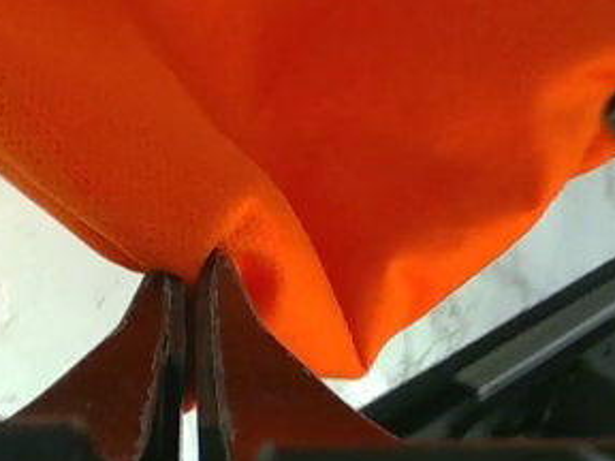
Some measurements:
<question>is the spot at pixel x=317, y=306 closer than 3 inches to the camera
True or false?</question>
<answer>false</answer>
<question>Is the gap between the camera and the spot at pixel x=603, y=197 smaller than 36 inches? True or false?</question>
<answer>true</answer>
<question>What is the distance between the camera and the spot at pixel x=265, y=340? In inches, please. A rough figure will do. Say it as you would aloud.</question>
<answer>four inches</answer>
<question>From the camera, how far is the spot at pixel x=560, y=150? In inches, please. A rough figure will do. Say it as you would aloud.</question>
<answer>nine inches</answer>
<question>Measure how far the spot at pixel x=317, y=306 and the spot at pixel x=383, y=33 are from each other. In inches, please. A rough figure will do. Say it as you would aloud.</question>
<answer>four inches</answer>
